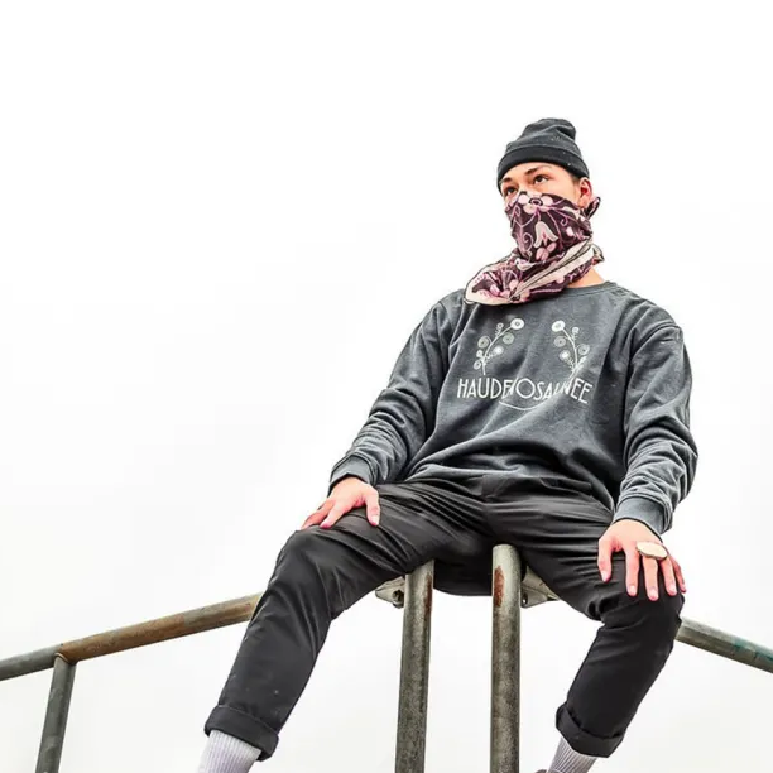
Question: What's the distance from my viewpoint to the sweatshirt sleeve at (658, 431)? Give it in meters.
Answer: ~3.989 m

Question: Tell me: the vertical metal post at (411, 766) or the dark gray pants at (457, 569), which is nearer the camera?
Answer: the vertical metal post

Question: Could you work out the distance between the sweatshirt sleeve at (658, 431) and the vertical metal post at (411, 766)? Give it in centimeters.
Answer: ~101.5 cm

